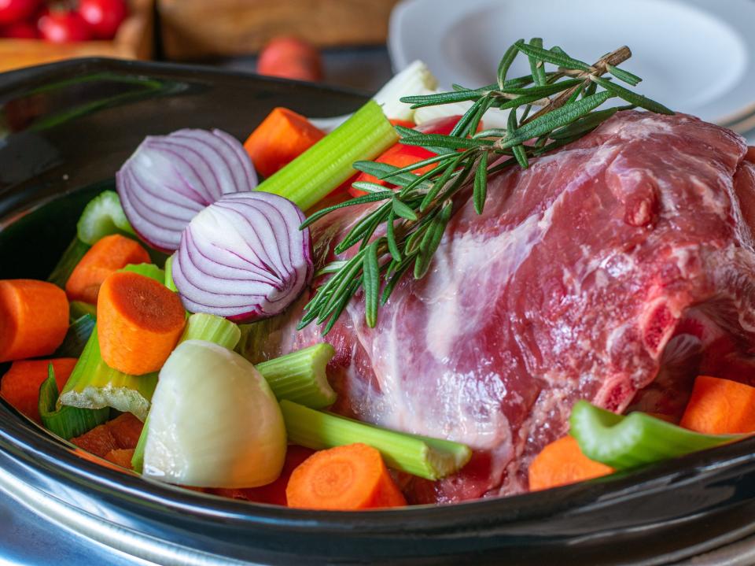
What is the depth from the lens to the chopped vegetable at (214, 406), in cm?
48.8
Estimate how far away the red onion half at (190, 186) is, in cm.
61.2
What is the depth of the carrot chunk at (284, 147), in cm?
64.8
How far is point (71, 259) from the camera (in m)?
0.644
